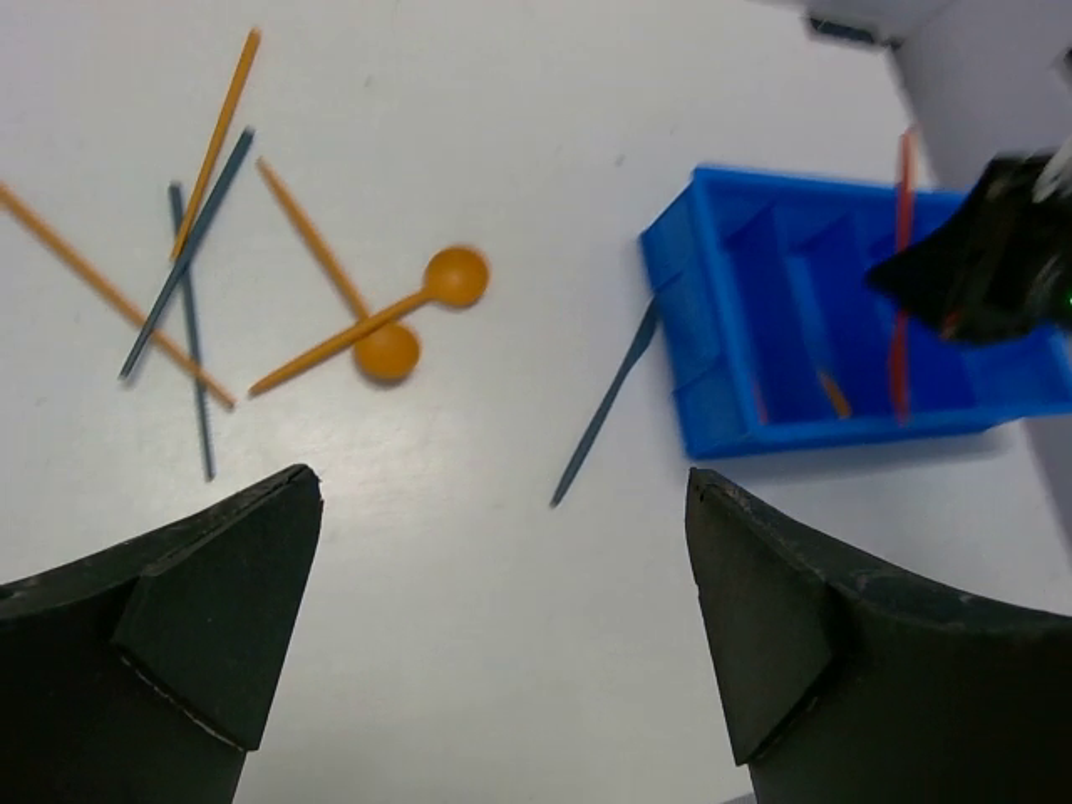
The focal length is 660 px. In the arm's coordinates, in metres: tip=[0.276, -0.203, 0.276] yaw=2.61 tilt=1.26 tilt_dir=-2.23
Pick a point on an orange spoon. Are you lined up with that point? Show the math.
Orange spoon: at (456, 275)
Where the gripper would land if it went straight down: (344, 581)
Gap right in the image ≈ 0.053 m
Gap up in the image ≈ 0.204 m
Image right, in the arm's axes = (cos(yaw), sin(yaw)) = (cos(2.61), sin(2.61)) = (-0.862, 0.507)
Image up, in the arm's axes = (-sin(yaw), cos(yaw)) = (-0.507, -0.862)
Move = gap right * image right + gap up * image up = 0.053 * (-0.862, 0.507) + 0.204 * (-0.507, -0.862) = (-0.149, -0.149) m
New position = tip + move = (0.276, -0.203) + (-0.149, -0.149) = (0.127, -0.352) m
Length of the move = sqrt((-0.149)^2 + (-0.149)^2) = 0.211 m
Lined up (within 0.02 m)? 0.211 >= 0.02, so no
